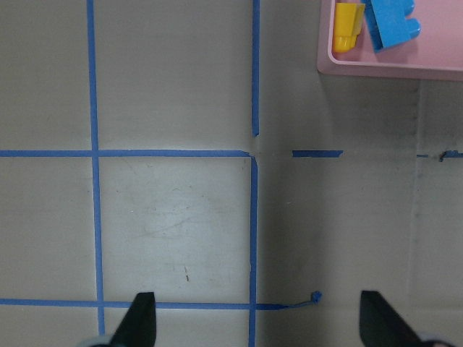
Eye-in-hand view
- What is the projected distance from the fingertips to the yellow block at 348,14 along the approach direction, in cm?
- approx. 27.5 cm
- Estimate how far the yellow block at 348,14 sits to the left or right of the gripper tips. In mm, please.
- right 129 mm
